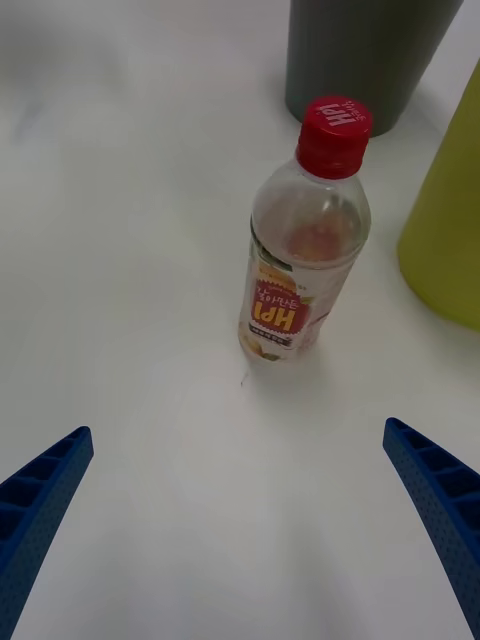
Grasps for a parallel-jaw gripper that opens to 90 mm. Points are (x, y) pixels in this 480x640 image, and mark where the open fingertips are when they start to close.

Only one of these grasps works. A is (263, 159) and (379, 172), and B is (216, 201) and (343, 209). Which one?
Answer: A

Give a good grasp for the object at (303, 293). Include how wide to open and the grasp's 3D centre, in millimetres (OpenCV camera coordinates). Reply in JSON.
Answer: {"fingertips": [[253, 170], [390, 194]], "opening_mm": 67, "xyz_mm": [41, -67, 188]}

